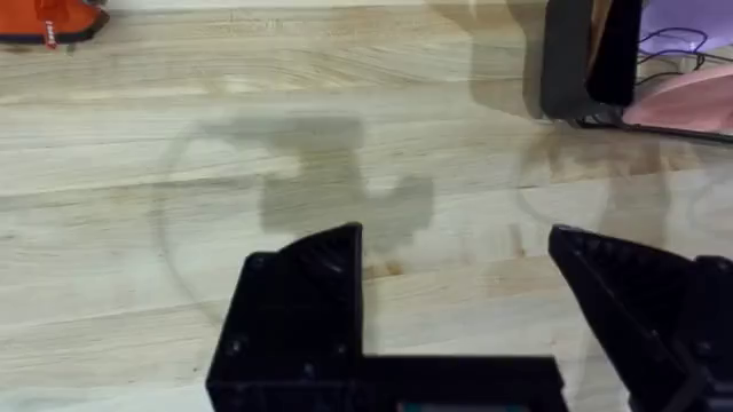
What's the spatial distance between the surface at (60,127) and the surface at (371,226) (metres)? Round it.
Best guess: 0.35 m.
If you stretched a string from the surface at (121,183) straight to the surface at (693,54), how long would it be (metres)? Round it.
0.73 m
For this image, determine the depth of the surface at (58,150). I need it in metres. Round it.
0.44 m.
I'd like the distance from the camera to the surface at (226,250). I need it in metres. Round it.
That's 0.47 m.
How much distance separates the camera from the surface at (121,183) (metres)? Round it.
That's 0.45 m.
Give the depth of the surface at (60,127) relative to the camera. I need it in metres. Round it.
That's 0.44 m.
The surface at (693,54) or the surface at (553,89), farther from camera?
The surface at (693,54) is deeper.
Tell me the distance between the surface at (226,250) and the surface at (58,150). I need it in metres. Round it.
roughly 0.20 m
